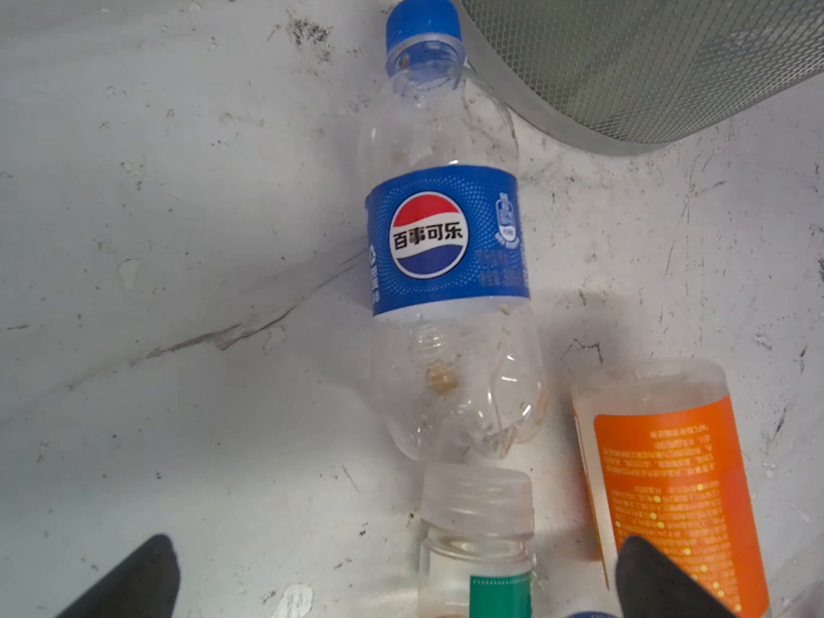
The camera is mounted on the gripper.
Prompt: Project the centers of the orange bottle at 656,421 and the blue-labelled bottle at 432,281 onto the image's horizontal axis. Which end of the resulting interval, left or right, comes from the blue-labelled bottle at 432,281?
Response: left

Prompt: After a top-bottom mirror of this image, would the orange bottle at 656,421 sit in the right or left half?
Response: right

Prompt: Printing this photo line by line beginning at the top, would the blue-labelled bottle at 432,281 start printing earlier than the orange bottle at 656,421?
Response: yes

